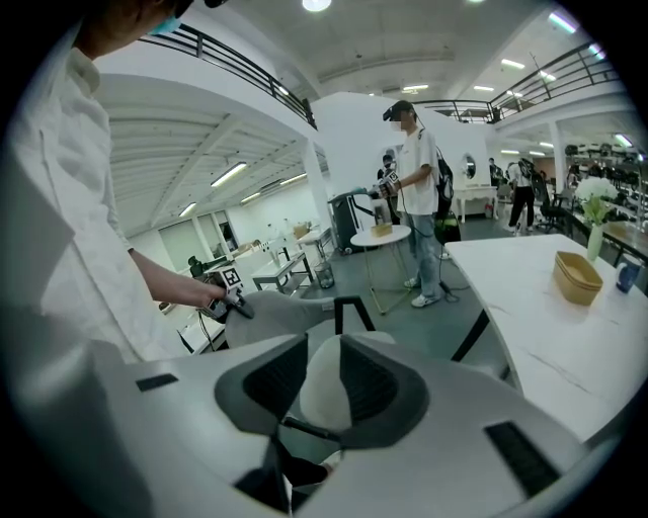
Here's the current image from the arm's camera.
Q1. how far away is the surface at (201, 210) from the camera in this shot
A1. around 413 cm

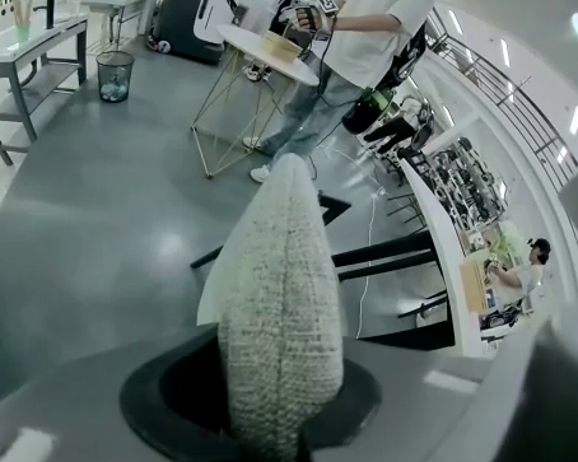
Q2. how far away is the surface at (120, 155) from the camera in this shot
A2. around 68 cm

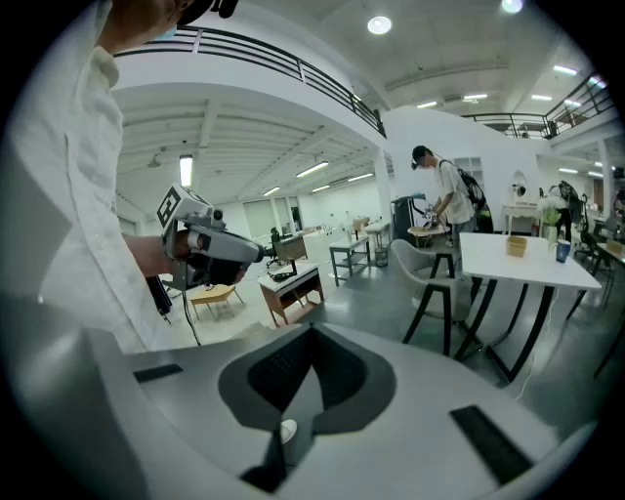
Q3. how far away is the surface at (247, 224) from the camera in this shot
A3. around 575 cm

